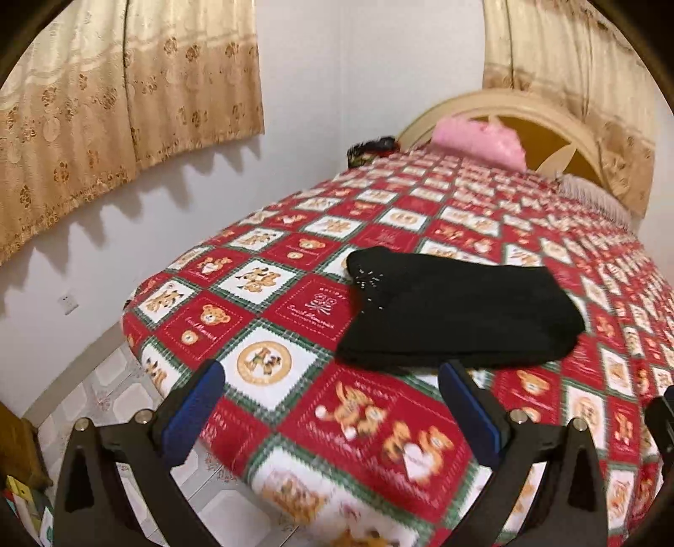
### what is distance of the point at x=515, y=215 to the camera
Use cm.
Around 53.9 centimetres

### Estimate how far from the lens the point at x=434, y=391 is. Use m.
Around 0.208 metres

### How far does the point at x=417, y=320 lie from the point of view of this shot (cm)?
Around 23.0 centimetres

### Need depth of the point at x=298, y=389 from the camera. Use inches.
Around 8.4 inches

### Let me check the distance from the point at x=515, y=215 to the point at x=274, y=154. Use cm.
Around 135.3 centimetres

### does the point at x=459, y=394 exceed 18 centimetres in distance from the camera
No

